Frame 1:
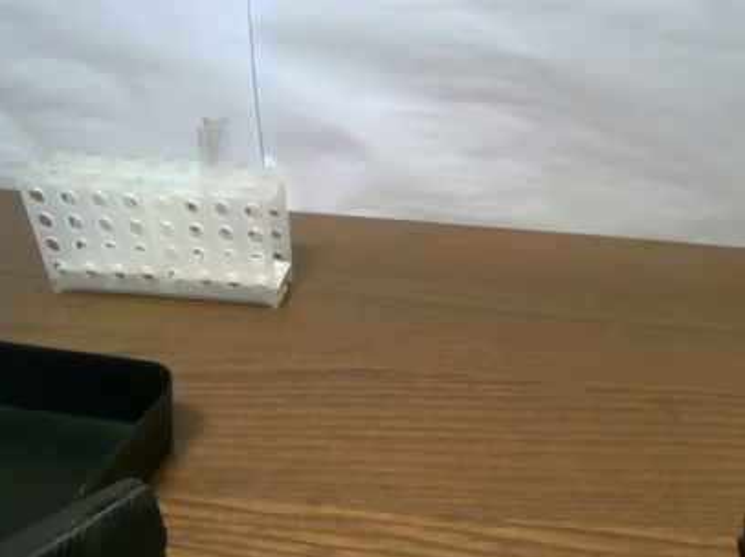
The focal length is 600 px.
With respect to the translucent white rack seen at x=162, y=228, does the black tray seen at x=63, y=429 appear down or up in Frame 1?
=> down
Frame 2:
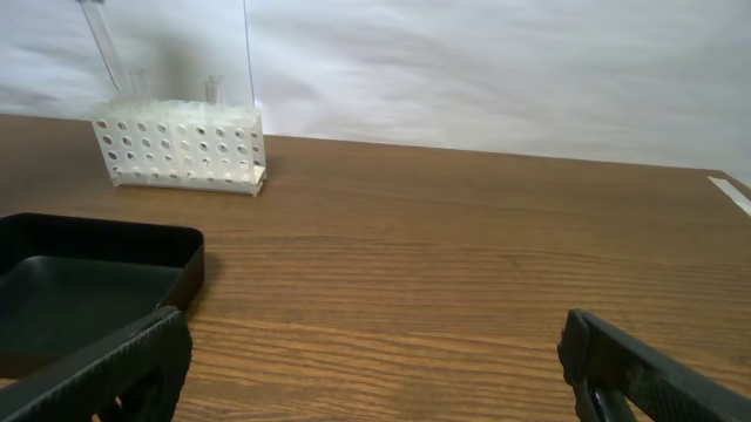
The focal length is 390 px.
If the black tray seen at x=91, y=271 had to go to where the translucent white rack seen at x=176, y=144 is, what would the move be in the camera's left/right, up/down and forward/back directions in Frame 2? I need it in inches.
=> right 0.9 inches, up 5.2 inches and forward 4.0 inches
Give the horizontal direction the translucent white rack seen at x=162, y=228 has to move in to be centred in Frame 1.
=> right
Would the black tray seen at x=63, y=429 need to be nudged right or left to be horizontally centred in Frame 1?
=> right
